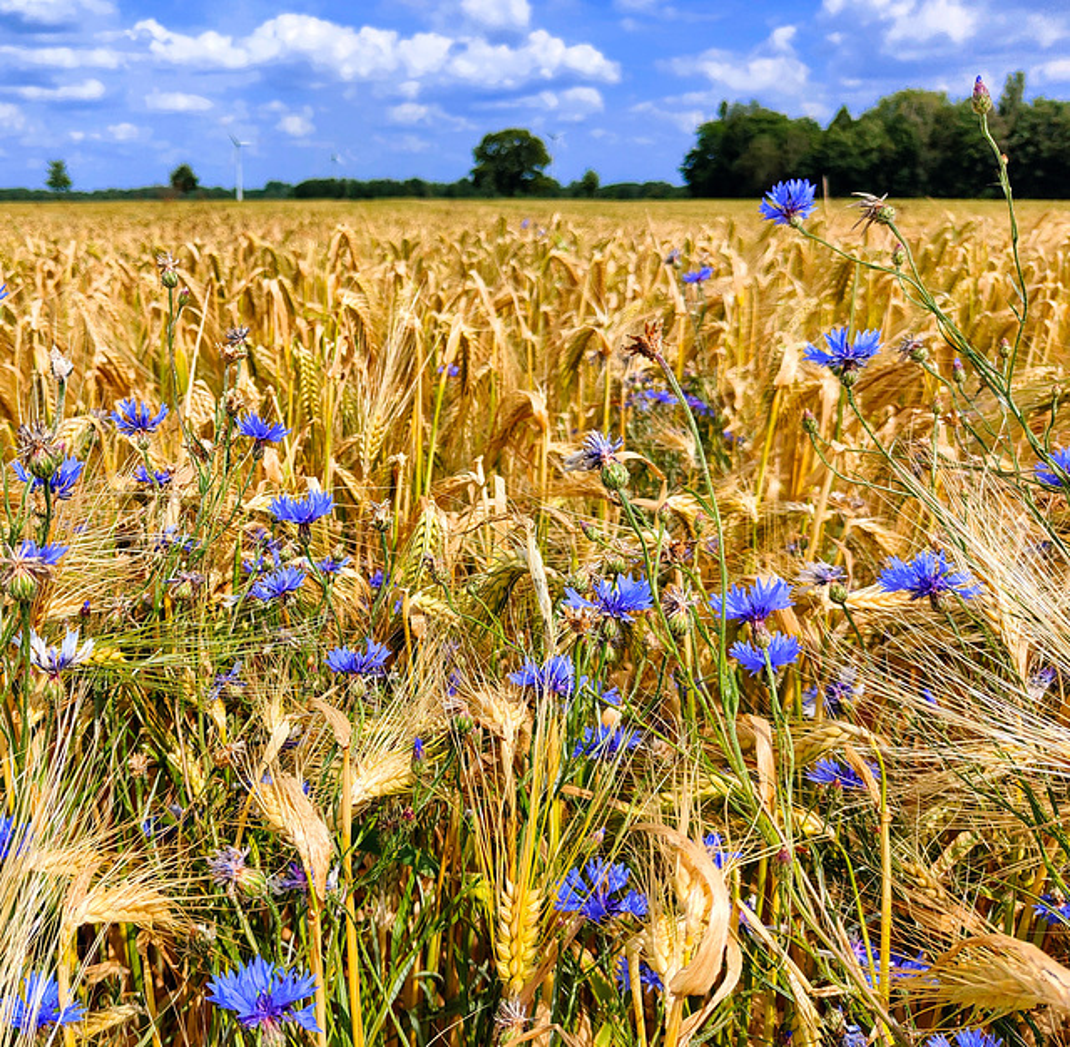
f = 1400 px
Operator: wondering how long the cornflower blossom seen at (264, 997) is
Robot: 3.8 centimetres
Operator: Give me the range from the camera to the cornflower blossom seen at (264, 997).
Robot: 48.3 centimetres
